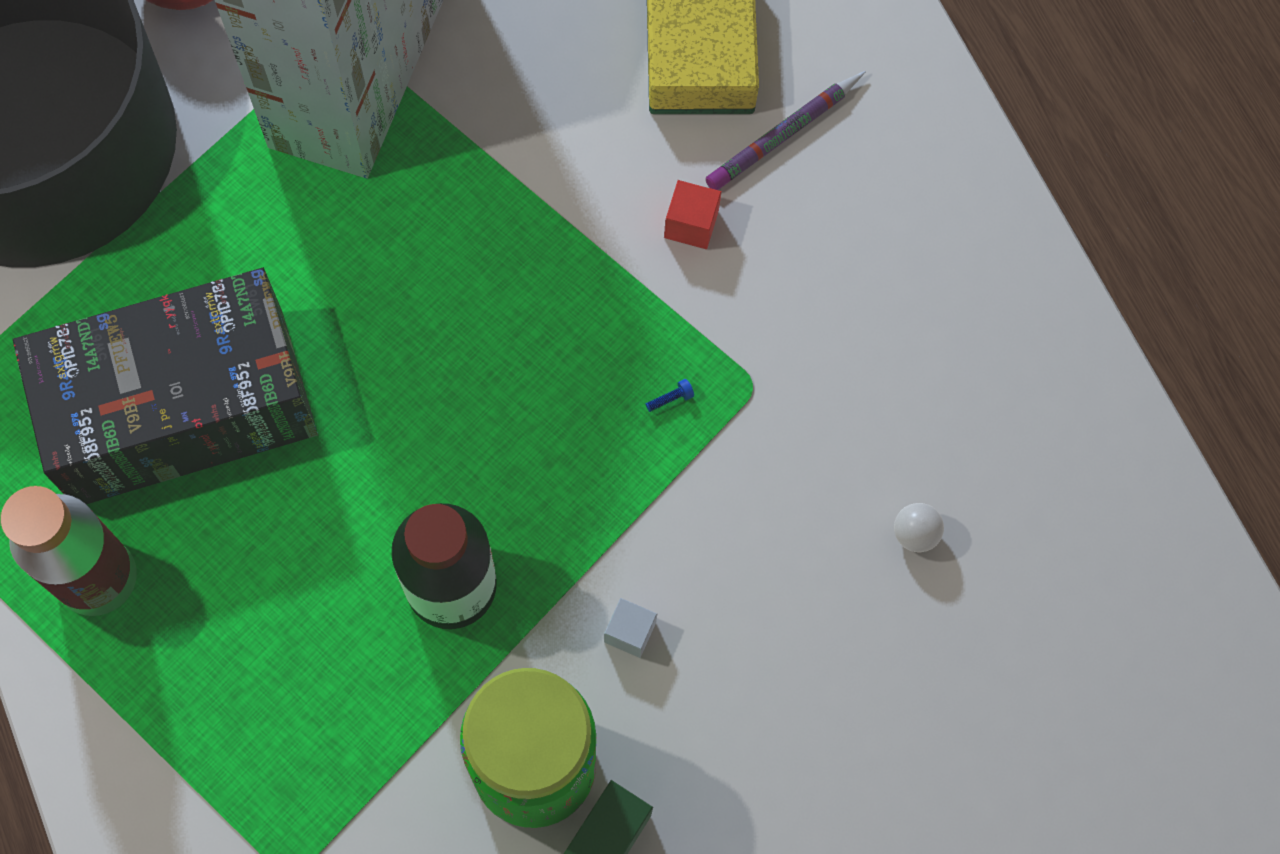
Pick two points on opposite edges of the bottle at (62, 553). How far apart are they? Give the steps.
Real size ≈ 4.2 cm
Edges: (36, 580), (98, 518)
Size in the image = √((98 - 36)² + (580 - 518)²) = 88 px
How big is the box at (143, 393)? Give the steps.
Real size ≈ 14.0 cm
Edges: (33, 426), (293, 351)
Size in the image = √((293 - 33)² + (426 - 351)²) = 271 px
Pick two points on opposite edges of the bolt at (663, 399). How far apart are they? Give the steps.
Real size ≈ 2.8 cm
Edges: (647, 408), (691, 386)
Size in the image = √((691 - 647)² + (408 - 386)²) = 49 px
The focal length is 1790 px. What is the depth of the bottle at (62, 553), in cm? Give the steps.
Depth = focal length × real size / size in the image = 1790 × 4.2 / 88 = 85.4 cm
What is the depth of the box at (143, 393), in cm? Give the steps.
Depth = focal length × real size / size in the image = 1790 × 14.0 / 271 = 92.5 cm
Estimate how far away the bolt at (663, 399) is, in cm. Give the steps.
Depth = focal length × real size / size in the image = 1790 × 2.8 / 49 = 102.3 cm
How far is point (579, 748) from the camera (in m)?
0.836
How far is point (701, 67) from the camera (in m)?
1.050
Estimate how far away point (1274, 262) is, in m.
2.097
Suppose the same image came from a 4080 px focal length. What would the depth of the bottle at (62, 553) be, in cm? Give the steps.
Depth = focal length × real size / size in the image = 4080 × 4.2 / 88 = 194.7 cm
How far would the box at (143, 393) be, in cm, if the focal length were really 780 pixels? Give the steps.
Depth = focal length × real size / size in the image = 780 × 14.0 / 271 = 40.3 cm
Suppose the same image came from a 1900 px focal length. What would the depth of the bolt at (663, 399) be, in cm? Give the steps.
Depth = focal length × real size / size in the image = 1900 × 2.8 / 49 = 108.6 cm
